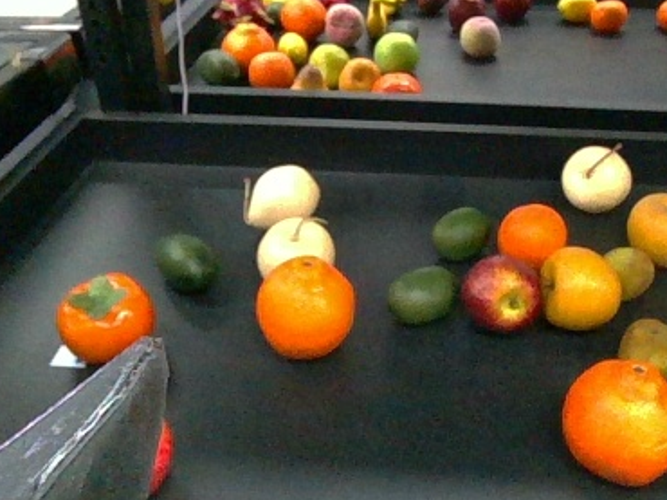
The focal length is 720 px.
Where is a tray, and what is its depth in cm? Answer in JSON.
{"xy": [341, 486], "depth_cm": 60.0}
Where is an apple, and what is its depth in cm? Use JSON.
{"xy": [500, 291], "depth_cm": 73.6}
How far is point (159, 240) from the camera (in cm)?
82.5
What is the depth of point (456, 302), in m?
0.80
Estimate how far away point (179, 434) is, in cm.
64.7
